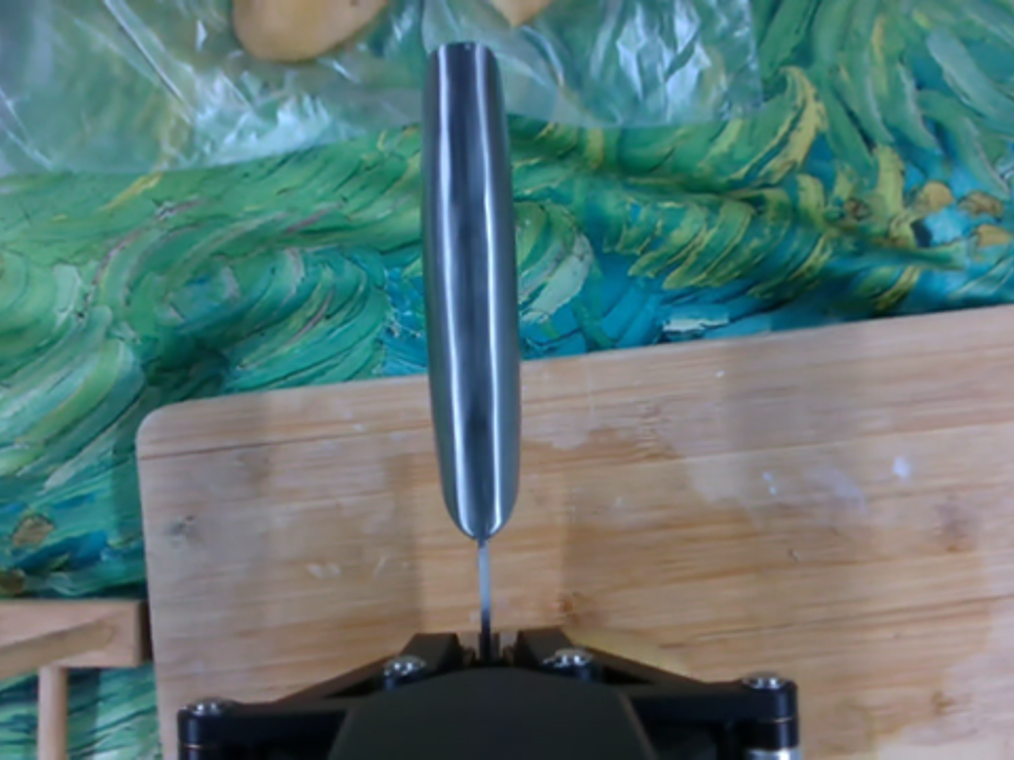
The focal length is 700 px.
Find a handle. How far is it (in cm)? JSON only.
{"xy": [467, 167], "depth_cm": 14.8}
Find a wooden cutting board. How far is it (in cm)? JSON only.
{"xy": [848, 505], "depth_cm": 25.2}
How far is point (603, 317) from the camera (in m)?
0.259
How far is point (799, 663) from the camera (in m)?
0.250
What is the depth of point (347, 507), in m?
0.242
